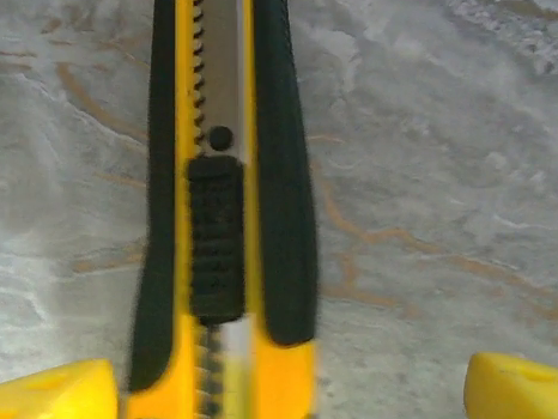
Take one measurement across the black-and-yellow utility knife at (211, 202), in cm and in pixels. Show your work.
Physical size ~ 3.2 cm
Edges: (149, 201), (313, 204)
Size in pixels = sqrt((313 - 149)**2 + (204 - 201)**2) = 164 px
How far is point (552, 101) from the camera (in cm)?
12.3
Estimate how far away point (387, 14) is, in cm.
12.4
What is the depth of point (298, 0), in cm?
12.3
